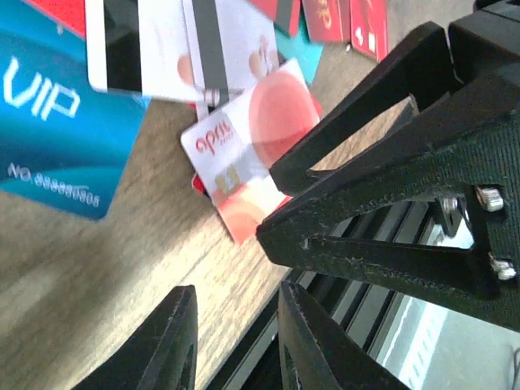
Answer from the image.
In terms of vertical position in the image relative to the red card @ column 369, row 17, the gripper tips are further down.
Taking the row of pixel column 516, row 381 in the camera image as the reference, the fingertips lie above it.
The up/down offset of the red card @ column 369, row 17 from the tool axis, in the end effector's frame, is 7.0 cm up.
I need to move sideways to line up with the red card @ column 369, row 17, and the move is 9.1 cm right.
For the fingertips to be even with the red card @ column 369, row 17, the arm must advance 19.4 cm.
